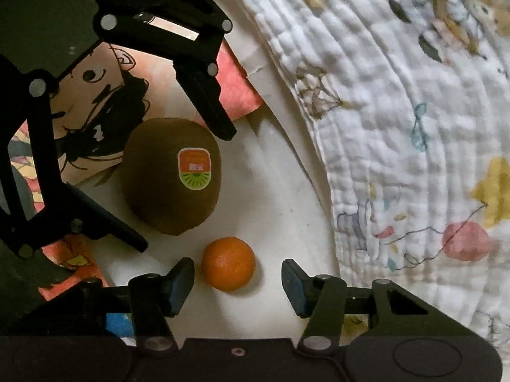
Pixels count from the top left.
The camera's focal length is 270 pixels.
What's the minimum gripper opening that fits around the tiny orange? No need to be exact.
The tiny orange: about 3 centimeters.
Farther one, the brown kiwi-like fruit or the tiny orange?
I'd go with the tiny orange.
